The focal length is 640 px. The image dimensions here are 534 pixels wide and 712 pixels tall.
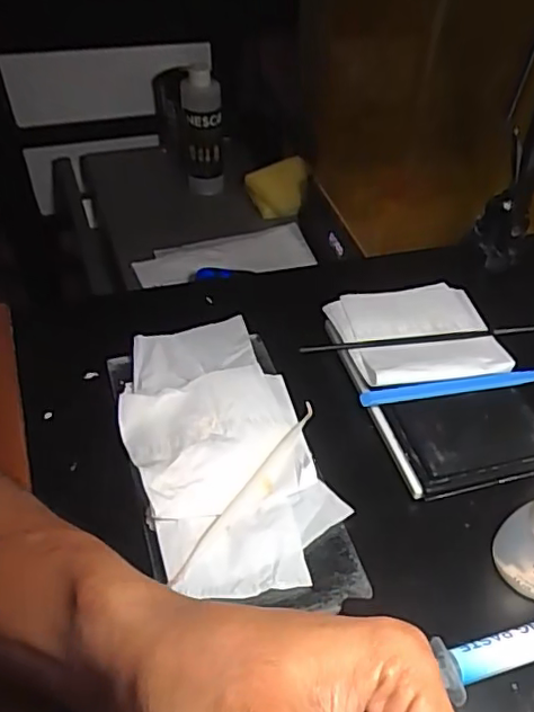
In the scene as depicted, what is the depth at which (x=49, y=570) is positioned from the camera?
222 mm

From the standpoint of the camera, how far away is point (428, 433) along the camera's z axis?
37.0 cm

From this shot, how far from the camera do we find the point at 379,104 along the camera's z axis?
3.676ft

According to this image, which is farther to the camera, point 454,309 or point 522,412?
point 454,309

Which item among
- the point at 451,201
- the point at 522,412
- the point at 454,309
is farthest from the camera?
the point at 451,201

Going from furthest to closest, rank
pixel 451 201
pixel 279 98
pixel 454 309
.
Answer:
1. pixel 279 98
2. pixel 451 201
3. pixel 454 309

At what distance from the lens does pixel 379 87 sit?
1091 millimetres

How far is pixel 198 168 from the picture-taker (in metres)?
0.943

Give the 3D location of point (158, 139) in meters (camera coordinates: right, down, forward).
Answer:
(-0.168, -0.336, 1.096)

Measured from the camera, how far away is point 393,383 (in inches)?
15.30

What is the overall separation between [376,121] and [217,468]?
0.946 metres

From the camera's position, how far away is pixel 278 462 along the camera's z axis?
0.363 metres

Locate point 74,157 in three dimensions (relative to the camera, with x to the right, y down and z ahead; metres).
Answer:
(-0.298, -0.305, 1.097)

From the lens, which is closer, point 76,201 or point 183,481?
point 183,481

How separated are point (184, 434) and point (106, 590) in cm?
16.1

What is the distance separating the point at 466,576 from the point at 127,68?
94.1cm

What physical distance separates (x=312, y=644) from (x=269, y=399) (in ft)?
0.737

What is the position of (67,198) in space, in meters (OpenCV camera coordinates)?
(-0.304, -0.235, 1.064)

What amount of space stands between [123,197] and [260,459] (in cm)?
79.8

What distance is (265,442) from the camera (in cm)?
37.1

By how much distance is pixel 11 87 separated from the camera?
100.4 centimetres

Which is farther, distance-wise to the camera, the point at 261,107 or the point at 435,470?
the point at 261,107

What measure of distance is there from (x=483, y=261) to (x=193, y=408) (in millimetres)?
290
